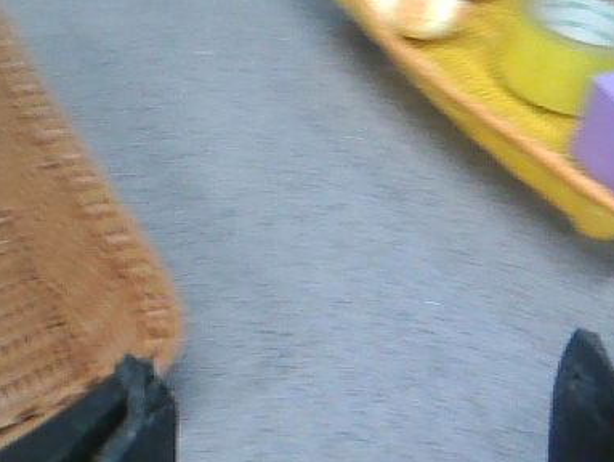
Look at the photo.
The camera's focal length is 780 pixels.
**Question:** The surface at x=541, y=39 farther than the surface at x=456, y=340 by? Roughly is fine.
**Answer:** 12 centimeters.

**Question:** The surface at x=329, y=230 farther than the surface at x=379, y=438 by? Roughly is fine.
**Answer:** 10 centimeters.

**Question:** The surface at x=529, y=348 farther than the surface at x=151, y=403 by? Roughly is fine.
**Answer:** 31 centimeters.

**Question:** What's the range from the camera to the surface at x=404, y=316? Roughly is fine.
**Answer:** 43 centimeters.

